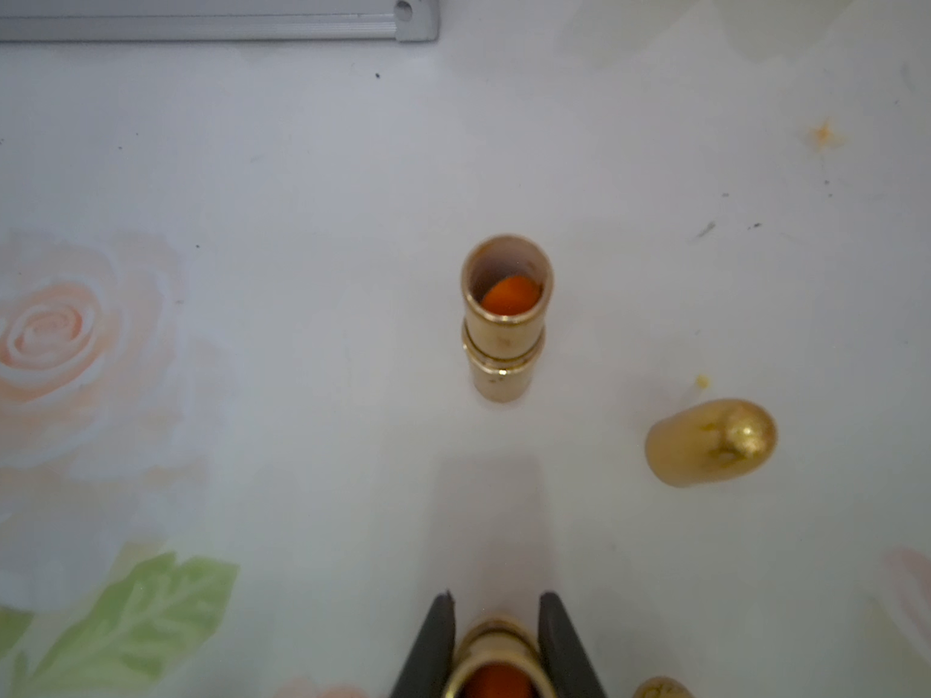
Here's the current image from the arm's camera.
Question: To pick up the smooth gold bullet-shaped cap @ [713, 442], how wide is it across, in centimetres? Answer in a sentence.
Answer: That'd be about 1.8 centimetres.

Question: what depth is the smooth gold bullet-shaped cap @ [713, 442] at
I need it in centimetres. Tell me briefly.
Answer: Around 9.3 centimetres.

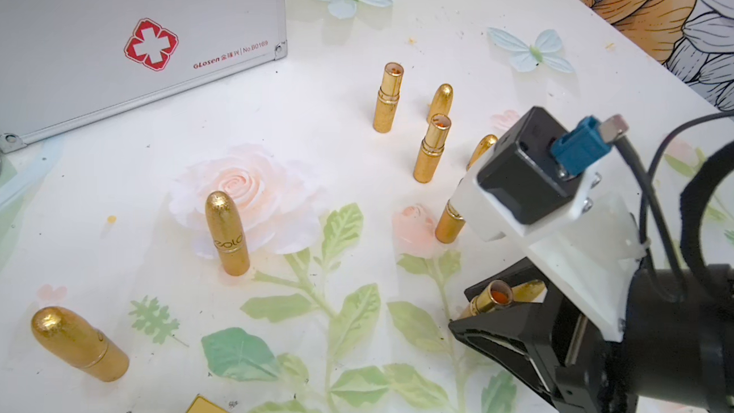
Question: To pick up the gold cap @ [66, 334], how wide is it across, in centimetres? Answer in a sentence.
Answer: That'd be about 2.0 centimetres.

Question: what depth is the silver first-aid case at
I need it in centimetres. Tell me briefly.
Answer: Around 26.0 centimetres.

